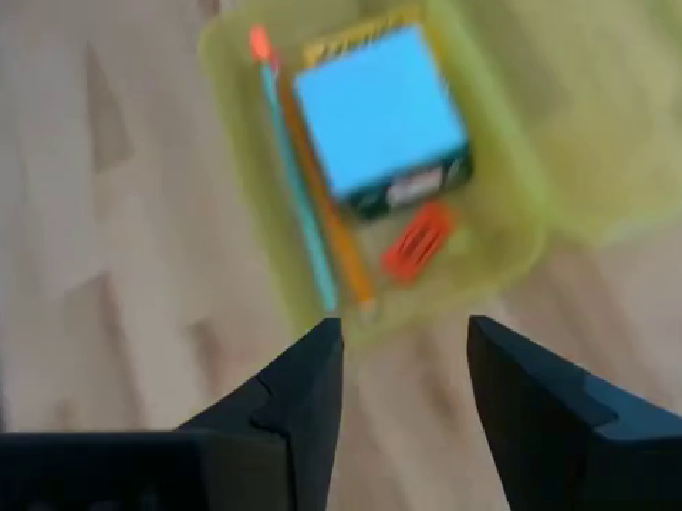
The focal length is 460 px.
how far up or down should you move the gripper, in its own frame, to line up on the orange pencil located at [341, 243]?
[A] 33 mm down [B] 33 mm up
A
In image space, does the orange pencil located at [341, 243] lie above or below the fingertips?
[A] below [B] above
B
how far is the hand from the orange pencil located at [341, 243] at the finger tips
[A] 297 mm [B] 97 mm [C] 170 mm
C
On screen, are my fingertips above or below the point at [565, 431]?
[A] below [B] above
B
